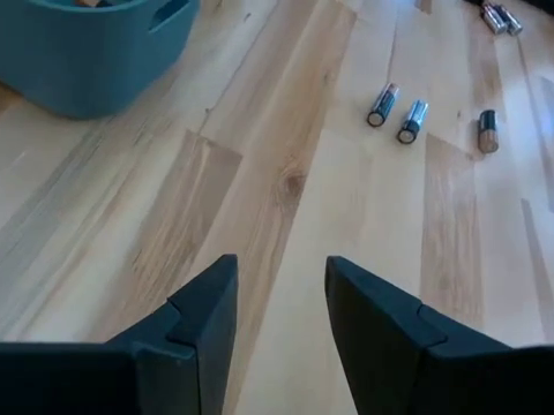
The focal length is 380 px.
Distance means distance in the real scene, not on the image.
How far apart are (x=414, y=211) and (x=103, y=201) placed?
0.665 feet

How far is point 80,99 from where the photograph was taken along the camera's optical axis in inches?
7.57

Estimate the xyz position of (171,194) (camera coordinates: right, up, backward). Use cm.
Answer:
(-5.9, 0.7, -20.5)

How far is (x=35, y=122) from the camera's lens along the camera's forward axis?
197 mm

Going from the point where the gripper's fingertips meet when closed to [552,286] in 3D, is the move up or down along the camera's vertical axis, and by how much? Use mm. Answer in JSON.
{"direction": "down", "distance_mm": 36}

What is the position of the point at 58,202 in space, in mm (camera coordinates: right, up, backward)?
(-110, 3, -179)

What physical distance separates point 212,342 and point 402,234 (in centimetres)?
20.5

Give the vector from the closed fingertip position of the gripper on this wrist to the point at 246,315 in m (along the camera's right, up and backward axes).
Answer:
(-0.017, -0.033, -0.075)

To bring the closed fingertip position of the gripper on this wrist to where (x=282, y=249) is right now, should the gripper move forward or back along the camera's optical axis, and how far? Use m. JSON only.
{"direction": "forward", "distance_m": 0.103}

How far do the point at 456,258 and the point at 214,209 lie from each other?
0.545ft

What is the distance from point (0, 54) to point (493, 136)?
36.5 centimetres

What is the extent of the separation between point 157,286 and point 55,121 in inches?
4.48

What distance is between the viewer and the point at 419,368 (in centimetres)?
6.0

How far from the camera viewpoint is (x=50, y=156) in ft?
0.62

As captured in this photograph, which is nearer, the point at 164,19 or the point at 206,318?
the point at 206,318

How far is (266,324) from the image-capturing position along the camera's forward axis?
0.19m

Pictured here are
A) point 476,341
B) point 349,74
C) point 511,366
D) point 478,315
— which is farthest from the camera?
point 349,74

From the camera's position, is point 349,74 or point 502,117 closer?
point 349,74

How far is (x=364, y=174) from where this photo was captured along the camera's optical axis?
270mm

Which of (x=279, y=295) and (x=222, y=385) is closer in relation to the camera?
(x=222, y=385)

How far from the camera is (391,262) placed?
236 mm

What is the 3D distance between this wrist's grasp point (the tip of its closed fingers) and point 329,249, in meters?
0.12

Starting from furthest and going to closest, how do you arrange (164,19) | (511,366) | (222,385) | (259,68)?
(259,68), (164,19), (222,385), (511,366)

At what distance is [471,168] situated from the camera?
0.32 meters

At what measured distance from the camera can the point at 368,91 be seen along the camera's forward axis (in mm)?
329

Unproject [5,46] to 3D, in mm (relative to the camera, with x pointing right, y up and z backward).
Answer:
(-134, 80, -174)

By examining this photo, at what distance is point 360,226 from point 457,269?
0.236 ft
